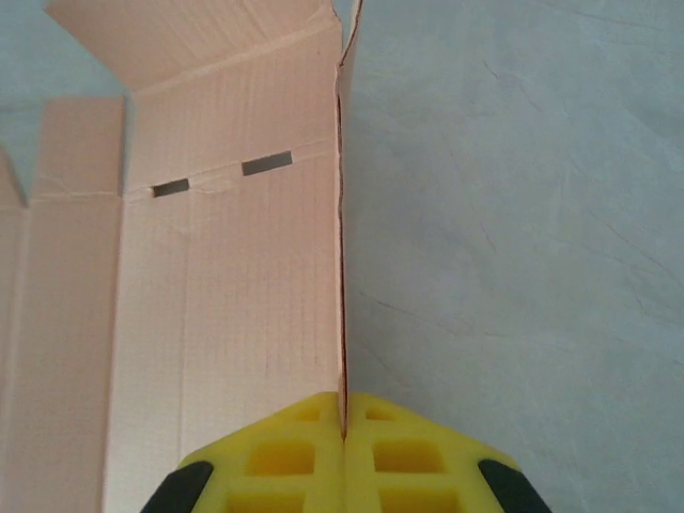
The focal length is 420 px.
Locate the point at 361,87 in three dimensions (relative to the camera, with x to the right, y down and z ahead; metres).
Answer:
(0.010, -0.072, 0.176)

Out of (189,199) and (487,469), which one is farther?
(189,199)

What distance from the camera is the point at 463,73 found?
0.574 feet

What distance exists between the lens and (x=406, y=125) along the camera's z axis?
0.566 ft

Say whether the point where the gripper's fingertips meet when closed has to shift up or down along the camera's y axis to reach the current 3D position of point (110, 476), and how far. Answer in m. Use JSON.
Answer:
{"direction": "down", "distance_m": 0.043}

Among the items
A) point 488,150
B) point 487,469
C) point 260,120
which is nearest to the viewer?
point 487,469

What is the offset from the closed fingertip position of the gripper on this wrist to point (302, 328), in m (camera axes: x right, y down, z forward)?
(-0.012, -0.013, 0.041)

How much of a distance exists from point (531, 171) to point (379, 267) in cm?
7.2

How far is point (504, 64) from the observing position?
0.175 m

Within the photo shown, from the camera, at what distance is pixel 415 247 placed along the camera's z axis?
164 mm

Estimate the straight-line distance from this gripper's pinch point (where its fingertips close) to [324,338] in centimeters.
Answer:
3.9

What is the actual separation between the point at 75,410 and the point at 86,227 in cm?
7.0

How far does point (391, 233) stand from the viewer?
16.6 cm

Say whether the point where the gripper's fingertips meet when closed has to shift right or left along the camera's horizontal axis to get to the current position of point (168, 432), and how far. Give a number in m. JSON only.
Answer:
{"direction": "left", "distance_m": 0.060}

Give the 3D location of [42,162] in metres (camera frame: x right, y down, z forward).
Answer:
(-0.124, -0.040, 0.175)

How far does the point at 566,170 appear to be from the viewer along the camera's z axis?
0.167 meters

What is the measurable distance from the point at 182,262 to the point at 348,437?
105mm

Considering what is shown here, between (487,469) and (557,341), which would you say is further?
(557,341)

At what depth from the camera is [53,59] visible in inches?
7.25

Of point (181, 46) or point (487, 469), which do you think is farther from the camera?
point (181, 46)

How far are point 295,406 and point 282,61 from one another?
11.9cm

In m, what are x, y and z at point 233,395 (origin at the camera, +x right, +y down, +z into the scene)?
(-0.034, 0.046, 0.138)

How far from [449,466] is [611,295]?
0.131 metres

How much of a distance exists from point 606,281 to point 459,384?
0.069 metres

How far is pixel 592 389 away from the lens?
0.153m

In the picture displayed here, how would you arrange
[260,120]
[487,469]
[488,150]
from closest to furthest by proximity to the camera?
1. [487,469]
2. [260,120]
3. [488,150]

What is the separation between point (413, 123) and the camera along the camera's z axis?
172mm
